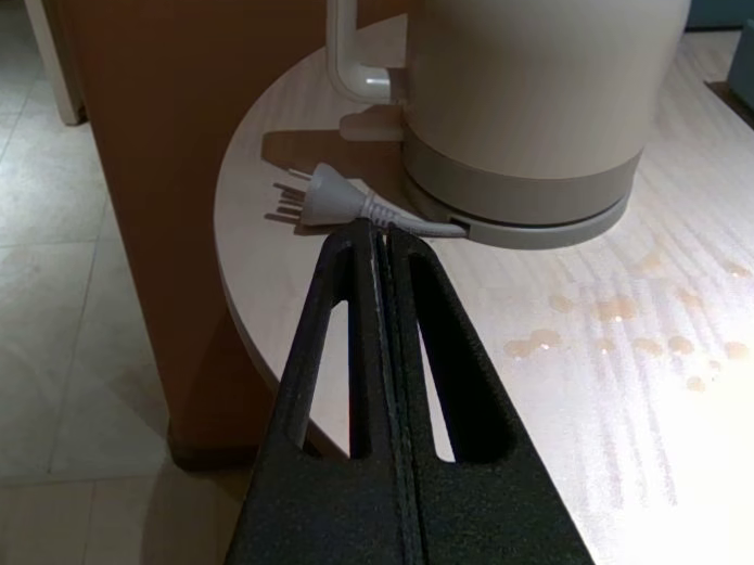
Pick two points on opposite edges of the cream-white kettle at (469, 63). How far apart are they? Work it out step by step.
Physical size ≈ 18.3 cm
Edge pixels: (328, 63), (671, 63)
Size in the image = 671 - 328 = 343 px
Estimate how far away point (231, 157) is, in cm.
50.9
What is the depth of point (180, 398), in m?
1.112
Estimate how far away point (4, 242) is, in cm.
164.2
